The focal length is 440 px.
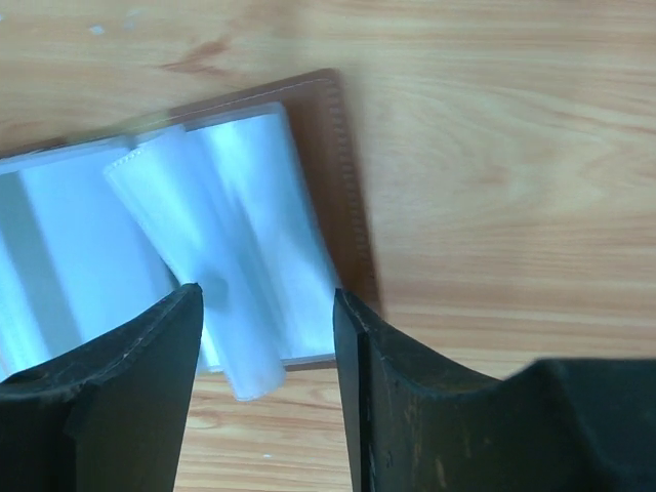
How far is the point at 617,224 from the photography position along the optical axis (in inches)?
6.70

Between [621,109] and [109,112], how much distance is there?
0.177 meters

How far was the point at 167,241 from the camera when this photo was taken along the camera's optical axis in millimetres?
144

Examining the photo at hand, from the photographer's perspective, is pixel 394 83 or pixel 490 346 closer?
pixel 394 83

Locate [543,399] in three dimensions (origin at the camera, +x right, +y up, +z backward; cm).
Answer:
(1.7, -1.2, -3.6)

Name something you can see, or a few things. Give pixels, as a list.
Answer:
- blurred clear sleeve (192, 226)

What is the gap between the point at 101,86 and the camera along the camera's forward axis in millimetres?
146

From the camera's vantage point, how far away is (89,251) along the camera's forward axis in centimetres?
14.4

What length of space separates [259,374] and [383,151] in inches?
3.63

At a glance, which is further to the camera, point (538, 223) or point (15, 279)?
point (538, 223)

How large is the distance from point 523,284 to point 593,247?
0.092 ft

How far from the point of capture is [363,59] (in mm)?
149

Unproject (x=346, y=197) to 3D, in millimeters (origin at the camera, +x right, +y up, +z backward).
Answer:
(6, 18, -162)

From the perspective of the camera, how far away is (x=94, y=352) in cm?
8.5

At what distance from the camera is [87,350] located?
8.6cm

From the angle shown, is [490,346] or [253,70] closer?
[253,70]

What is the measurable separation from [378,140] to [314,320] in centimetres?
6.8

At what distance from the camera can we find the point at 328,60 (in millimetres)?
148
